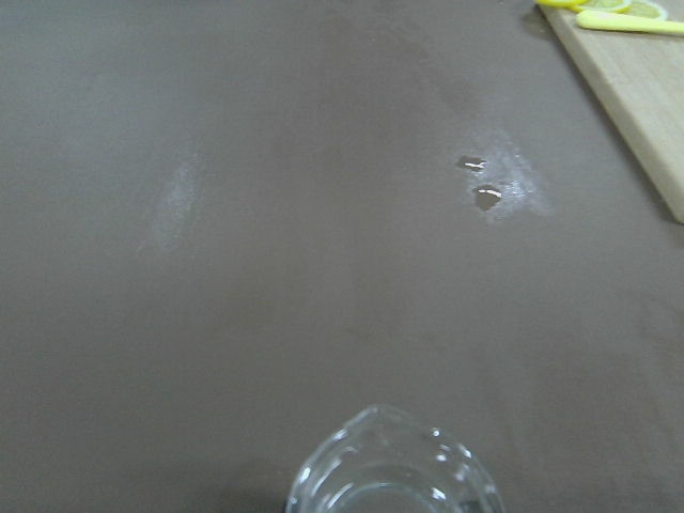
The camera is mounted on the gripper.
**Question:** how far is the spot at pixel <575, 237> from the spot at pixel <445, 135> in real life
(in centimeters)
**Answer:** Roughly 12.4cm.

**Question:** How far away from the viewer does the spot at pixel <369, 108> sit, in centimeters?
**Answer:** Estimated at 39.5cm.

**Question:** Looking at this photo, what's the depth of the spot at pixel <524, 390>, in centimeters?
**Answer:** About 23.9cm from the camera.

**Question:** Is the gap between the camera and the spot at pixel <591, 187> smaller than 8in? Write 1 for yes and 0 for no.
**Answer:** 0

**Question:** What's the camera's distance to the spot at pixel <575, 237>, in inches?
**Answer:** Estimated at 11.9in.

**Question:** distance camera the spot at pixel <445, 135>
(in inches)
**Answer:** Looks like 14.6in.

